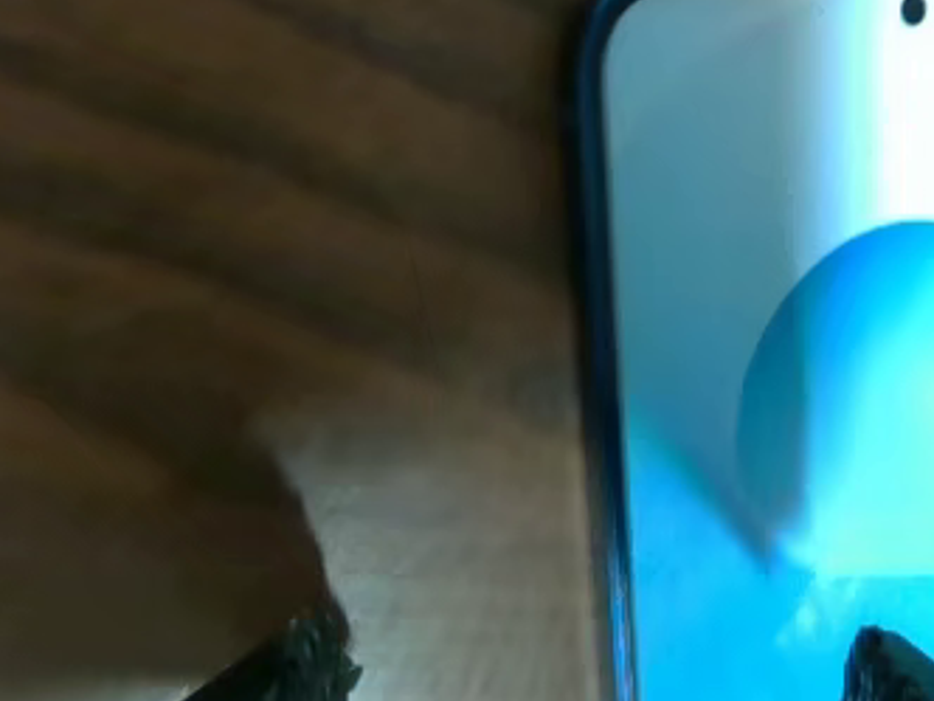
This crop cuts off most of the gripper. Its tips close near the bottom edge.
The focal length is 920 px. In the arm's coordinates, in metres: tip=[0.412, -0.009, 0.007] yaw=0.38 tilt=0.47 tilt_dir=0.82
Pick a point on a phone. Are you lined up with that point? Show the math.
Phone: pixel (862, 119)
Spot straight below the gripper: (533, 616)
Gap right in the picture ≈ 0.032 m
Gap up in the picture ≈ 0.057 m
Picture right, in the arm's axes = (cos(yaw), sin(yaw)) = (cos(0.38), sin(0.38)) = (0.929, 0.371)
Picture up, in the arm's axes = (-sin(yaw), cos(yaw)) = (-0.371, 0.929)
Move = gap right × picture right + gap up × picture up = 0.032 × (0.929, 0.371) + 0.057 × (-0.371, 0.929) = (0.009, 0.065) m
Goal = tip + move = (0.412, -0.009) + (0.009, 0.065) = (0.421, 0.056) m
Length of the move = √(0.009² + 0.065²) = 0.066 m
Lined up (within 0.02 m)? 0.066 ≥ 0.02, so no
